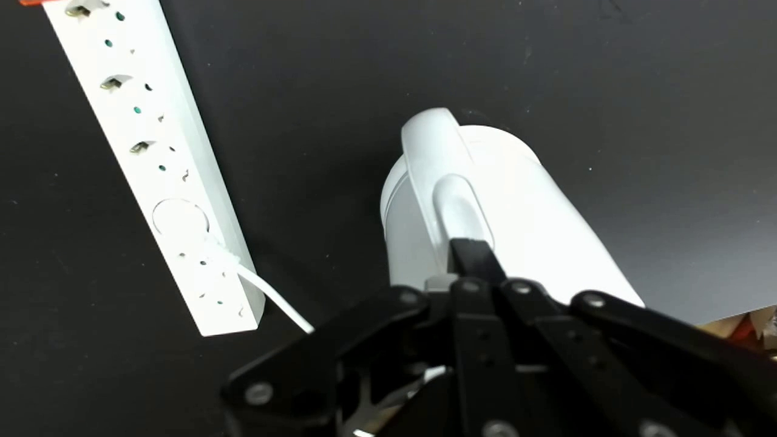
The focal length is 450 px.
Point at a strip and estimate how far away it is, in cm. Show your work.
Location: (164, 181)
Endpoints: (125, 177), (207, 137)
Apparent size = √((207 − 125)² + (177 − 137)²) = 91 px
Physical size ≈ 6.0 cm
Distance from the camera = focal length × physical size / apparent size = 450 × 6.0 / 91 = 29.7 cm
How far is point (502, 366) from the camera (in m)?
0.088
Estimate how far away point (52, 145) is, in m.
0.327
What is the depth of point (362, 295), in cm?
41.2
